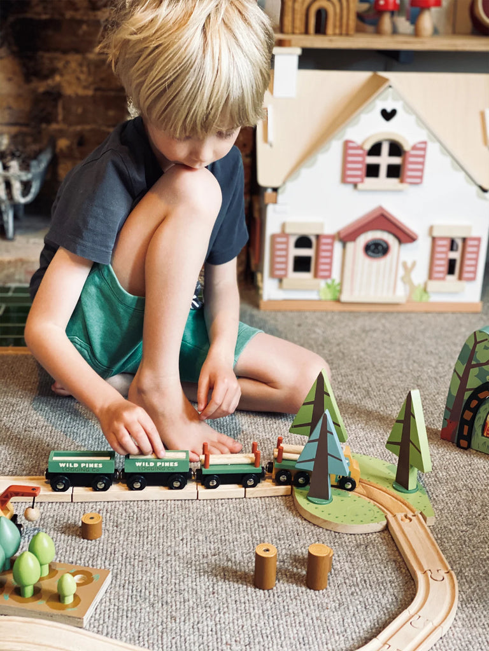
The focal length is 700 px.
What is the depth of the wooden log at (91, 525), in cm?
75.4
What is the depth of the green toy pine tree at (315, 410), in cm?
83.7
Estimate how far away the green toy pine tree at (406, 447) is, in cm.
82.5
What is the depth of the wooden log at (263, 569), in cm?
68.8
